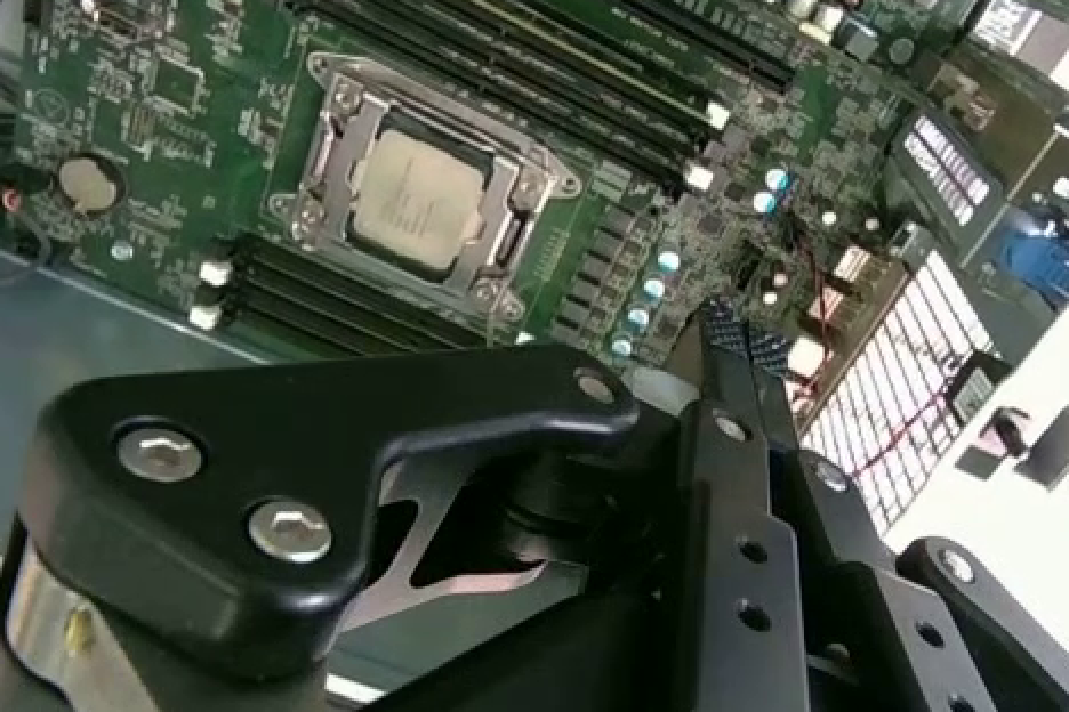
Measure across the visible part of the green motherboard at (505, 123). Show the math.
Real size ≈ 31.2 cm
Endpoints: (21, 123), (896, 123)
Apparent size = 896 - 21 = 875 px
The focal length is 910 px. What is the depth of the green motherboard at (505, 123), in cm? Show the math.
Depth = focal length × real size / apparent size = 910 × 31.2 / 875 = 32.4 cm
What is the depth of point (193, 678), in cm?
6.9
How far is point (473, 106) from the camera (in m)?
0.314
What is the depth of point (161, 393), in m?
0.079
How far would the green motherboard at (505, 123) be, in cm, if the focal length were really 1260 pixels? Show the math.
Depth = focal length × real size / apparent size = 1260 × 31.2 / 875 = 44.9 cm
